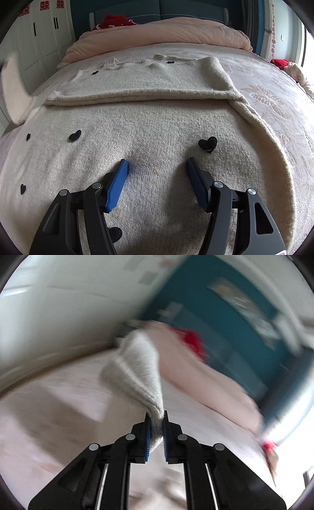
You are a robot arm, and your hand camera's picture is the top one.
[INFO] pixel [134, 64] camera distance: 297 millimeters
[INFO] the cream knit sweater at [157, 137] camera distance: 128 millimeters
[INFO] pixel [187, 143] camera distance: 121 millimeters
